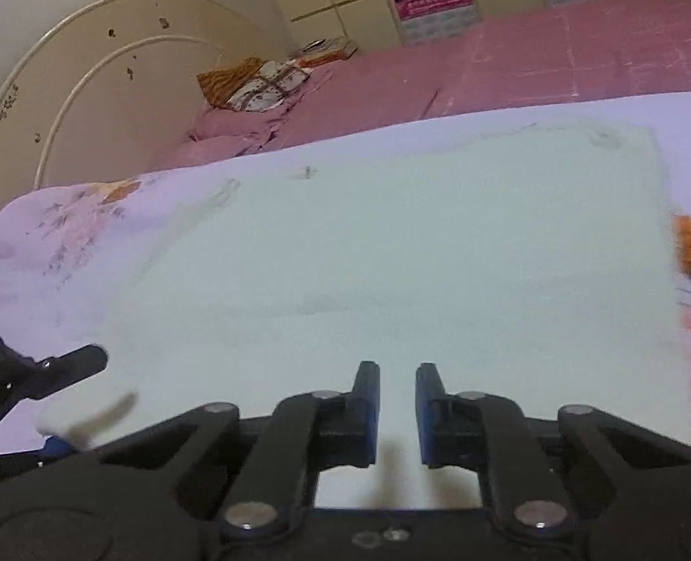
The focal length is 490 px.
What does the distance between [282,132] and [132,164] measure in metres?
0.516

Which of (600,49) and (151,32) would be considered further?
(151,32)

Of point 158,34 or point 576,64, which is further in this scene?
point 158,34

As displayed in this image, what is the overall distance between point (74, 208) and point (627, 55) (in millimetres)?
1253

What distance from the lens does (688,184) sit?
9.43 inches

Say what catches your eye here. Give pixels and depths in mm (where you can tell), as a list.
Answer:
- pale cream garment (422,259)
- pink cover (576,67): 1060 mm
- curved cream headboard (98,73): 1363 mm

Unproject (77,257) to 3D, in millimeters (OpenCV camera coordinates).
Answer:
(-301, -23, 490)

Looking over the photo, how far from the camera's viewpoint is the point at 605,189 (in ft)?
0.814

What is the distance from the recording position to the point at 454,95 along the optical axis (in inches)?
45.60

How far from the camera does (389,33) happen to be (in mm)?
2345

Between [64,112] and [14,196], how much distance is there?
31.5cm

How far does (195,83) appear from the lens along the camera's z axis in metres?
1.773

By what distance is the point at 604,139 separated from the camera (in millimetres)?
283

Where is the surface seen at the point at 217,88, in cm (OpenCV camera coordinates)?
(-52.6, -75.6, 182.1)

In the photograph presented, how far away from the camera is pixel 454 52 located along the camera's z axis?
1.473 metres

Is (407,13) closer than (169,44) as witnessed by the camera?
No

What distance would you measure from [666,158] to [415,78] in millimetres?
1350

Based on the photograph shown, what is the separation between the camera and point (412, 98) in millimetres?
1346
